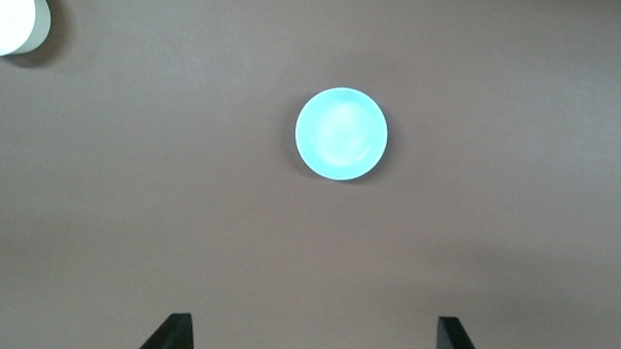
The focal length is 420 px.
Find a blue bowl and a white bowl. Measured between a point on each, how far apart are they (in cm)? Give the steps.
Blue bowl: at (342, 134), depth ≈ 58.3 cm
White bowl: at (16, 10), depth ≈ 54.2 cm
Difference across the image ≈ 45.7 cm
Depth difference = 58.3 - 54.2 = 4.1 cm
Distance = sqrt(difference across the image^2 + depth difference^2) = sqrt(45.7^2 + 4.1^2) = 45.9 cm
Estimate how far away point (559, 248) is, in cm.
59.7
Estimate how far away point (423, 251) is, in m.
0.60
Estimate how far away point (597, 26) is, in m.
0.57
